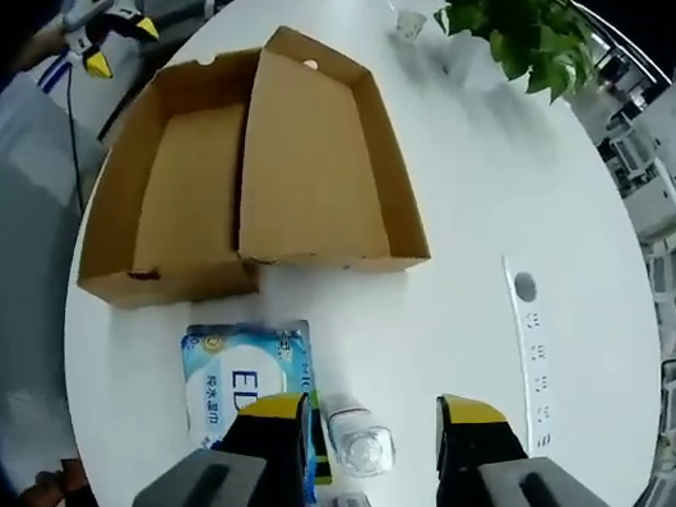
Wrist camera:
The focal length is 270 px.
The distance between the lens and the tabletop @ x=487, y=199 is 32.4 centimeters.
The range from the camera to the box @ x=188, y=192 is 27.1 centimeters.
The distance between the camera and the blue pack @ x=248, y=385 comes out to 15.6 centimeters.
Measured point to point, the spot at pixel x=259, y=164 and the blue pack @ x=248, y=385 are 15.7 centimeters apart.
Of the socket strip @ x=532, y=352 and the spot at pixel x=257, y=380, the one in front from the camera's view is the spot at pixel x=257, y=380.
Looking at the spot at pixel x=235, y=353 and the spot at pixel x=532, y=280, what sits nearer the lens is the spot at pixel x=235, y=353.
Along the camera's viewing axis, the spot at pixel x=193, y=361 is 16.0 centimeters out.
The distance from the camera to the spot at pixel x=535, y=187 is 35.6 centimeters.
